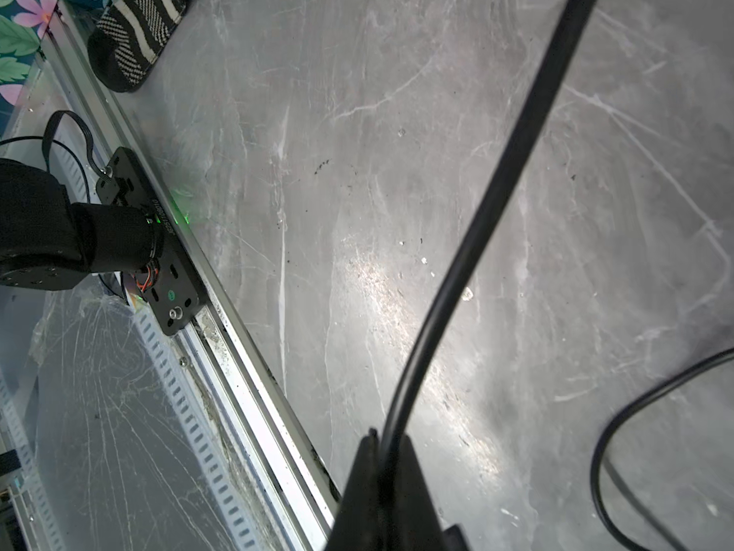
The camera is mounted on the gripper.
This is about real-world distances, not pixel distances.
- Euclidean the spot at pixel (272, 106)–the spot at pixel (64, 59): 35.0 cm
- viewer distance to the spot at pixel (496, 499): 23.6 cm
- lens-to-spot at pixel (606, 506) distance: 20.6 cm
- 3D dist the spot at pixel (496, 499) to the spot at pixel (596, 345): 12.2 cm
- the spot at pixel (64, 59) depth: 42.6 cm
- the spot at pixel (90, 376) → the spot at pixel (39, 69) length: 39.1 cm
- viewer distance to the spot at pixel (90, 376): 44.9 cm
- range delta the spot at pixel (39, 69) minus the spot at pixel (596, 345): 25.2 cm
